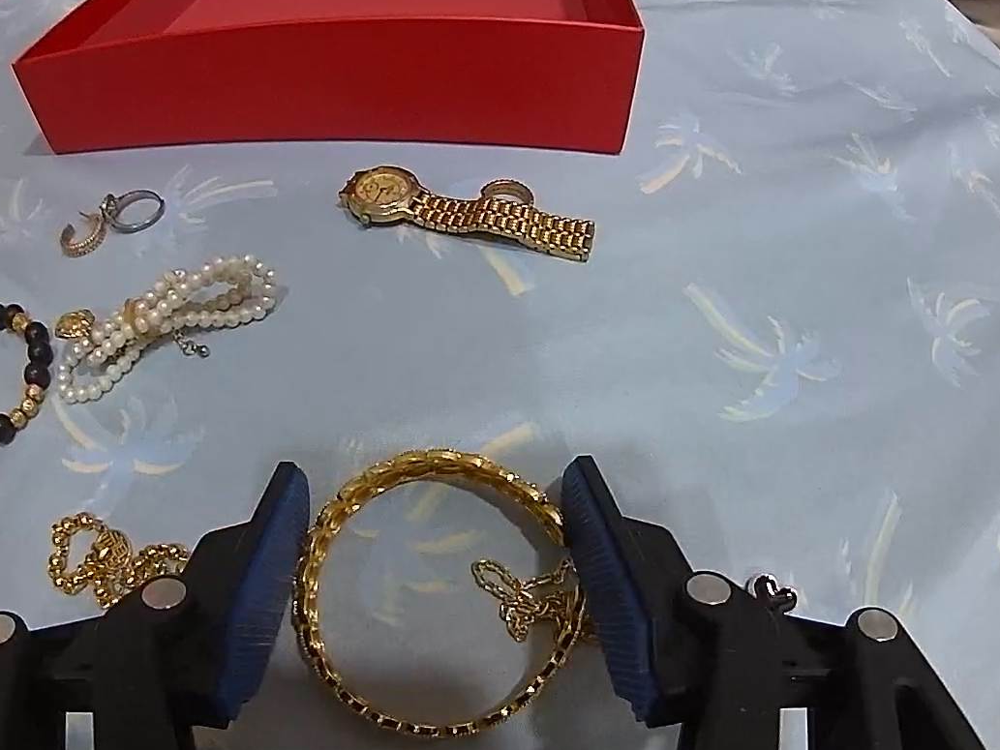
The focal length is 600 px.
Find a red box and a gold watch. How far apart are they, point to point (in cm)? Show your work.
Red box: pixel (318, 38), depth: about 17.5 cm
Gold watch: pixel (382, 195), depth: about 18.1 cm
Offset across the image: about 5.7 cm
Depth offset = 18.1 - 17.5 = 0.6 cm
Distance = sqrt(offset across the image^2 + depth offset^2) = sqrt(5.7^2 + 0.6^2) = 5.7 cm
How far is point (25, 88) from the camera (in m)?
0.192
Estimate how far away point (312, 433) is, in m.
0.138
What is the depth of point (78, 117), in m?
0.205
